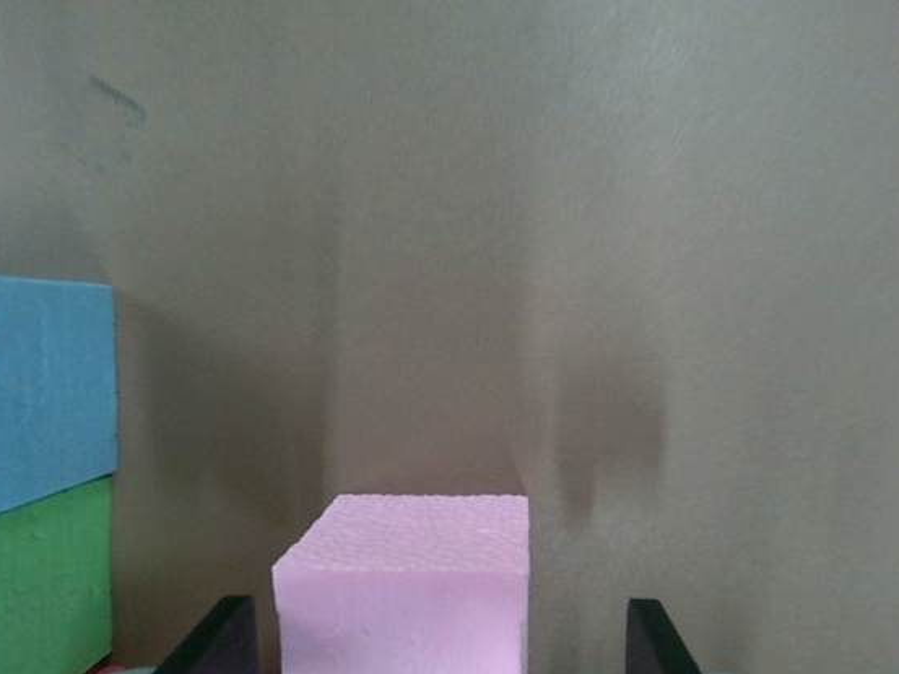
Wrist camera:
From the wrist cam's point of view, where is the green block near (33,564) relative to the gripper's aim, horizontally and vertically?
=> 115 mm left, 15 mm up
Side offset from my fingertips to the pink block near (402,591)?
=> 7 mm left
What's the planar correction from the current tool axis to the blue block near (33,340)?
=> 108 mm left, 77 mm up
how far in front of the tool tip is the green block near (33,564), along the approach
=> 11 mm
